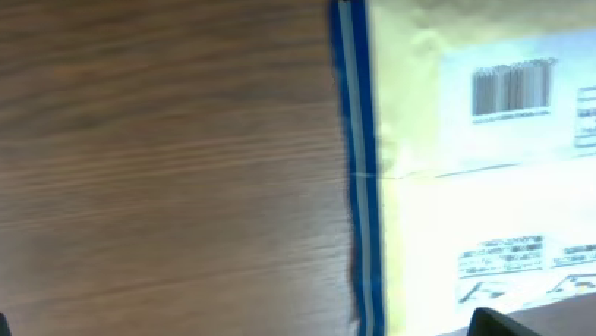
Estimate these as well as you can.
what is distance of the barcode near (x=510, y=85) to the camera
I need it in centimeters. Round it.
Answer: 15
